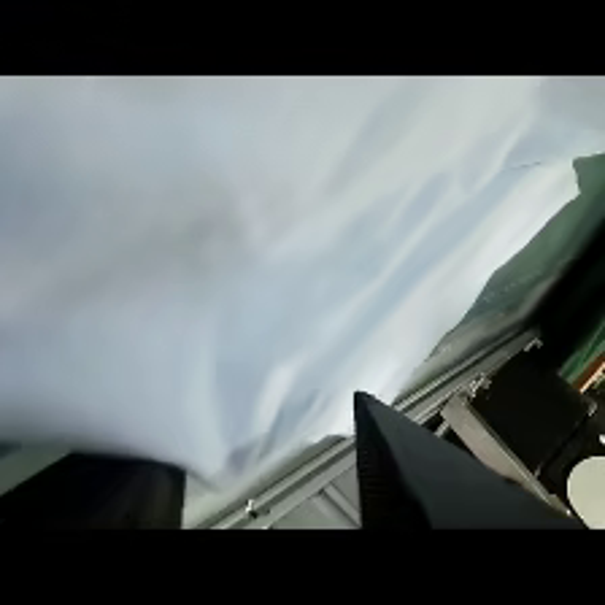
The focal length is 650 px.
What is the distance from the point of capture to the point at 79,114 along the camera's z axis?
9.9 centimetres

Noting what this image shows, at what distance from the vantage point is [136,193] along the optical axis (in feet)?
0.389

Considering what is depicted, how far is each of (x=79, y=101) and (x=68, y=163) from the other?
0.42 inches

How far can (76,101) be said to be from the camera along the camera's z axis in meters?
0.098

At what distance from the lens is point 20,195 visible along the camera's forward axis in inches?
4.00

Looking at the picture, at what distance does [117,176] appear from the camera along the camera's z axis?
11.3 cm

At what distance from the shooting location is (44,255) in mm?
113

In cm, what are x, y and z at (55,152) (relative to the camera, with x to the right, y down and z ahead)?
(-3.5, -2.5, 10.1)

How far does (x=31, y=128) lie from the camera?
95mm

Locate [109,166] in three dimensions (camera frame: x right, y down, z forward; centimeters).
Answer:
(-2.9, -2.5, 11.0)

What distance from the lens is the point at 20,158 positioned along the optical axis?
0.097 meters

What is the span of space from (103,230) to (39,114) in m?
0.028

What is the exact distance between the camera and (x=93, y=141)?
10.4cm

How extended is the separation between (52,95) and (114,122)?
1.2 centimetres

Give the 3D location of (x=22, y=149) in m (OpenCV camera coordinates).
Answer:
(-0.039, -0.024, 0.097)
